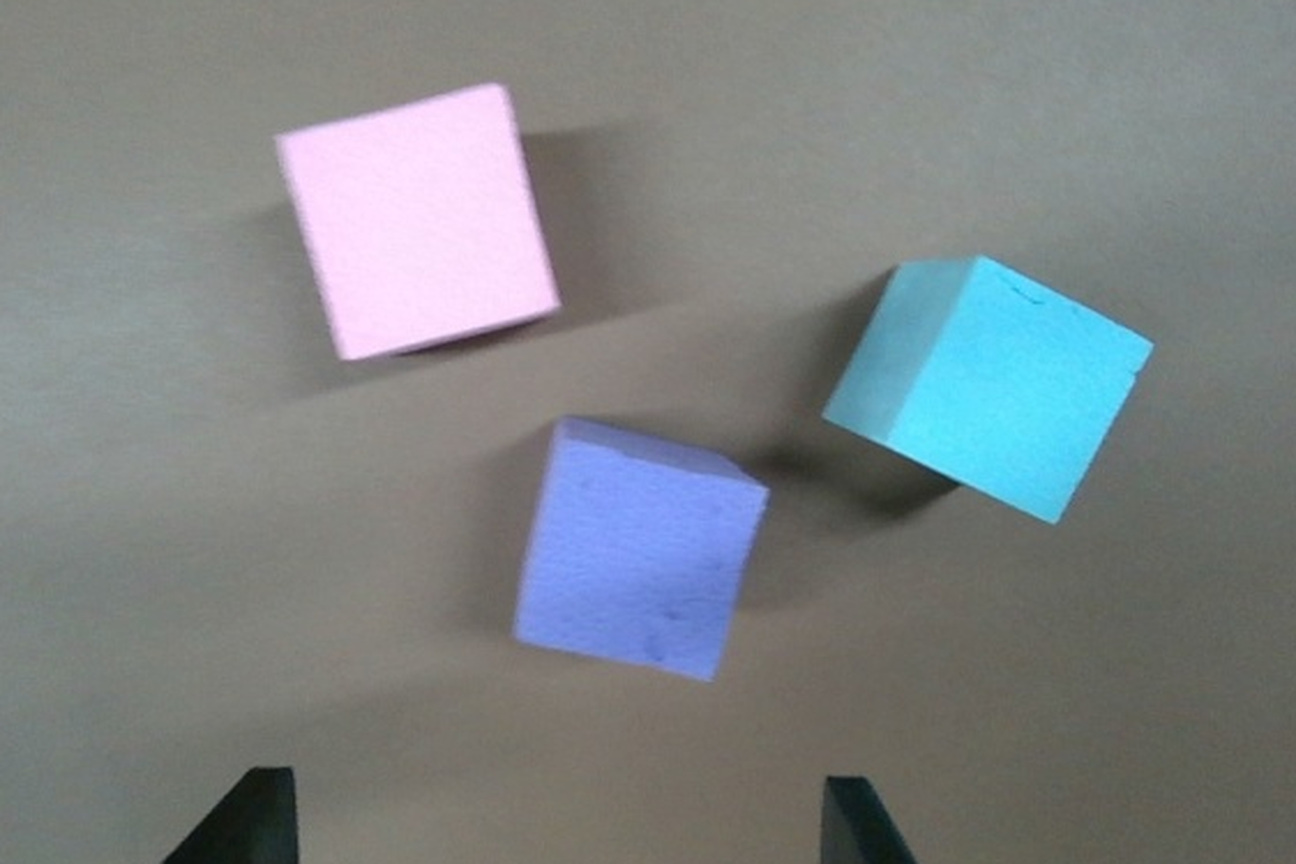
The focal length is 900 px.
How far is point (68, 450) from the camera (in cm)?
29.9
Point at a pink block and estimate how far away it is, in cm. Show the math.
Location: (411, 196)
Endpoints: (390, 112), (447, 340)
Span in pixels = sqrt((447 - 390)**2 + (340 - 112)**2) = 235 px
Physical span ~ 6.0 cm
Depth = focal length * physical span / span in pixels = 900 * 6.0 / 235 = 23.0 cm
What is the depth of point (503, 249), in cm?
23.6
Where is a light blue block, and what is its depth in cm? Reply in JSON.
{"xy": [981, 374], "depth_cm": 25.1}
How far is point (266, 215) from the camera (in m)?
0.289
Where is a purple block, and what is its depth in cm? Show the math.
Location: (646, 519)
Endpoints: (535, 527), (740, 572)
Span in pixels = sqrt((740 - 535)**2 + (572 - 527)**2) = 210 px
Physical span ~ 5.9 cm
Depth = focal length * physical span / span in pixels = 900 * 5.9 / 210 = 25.3 cm
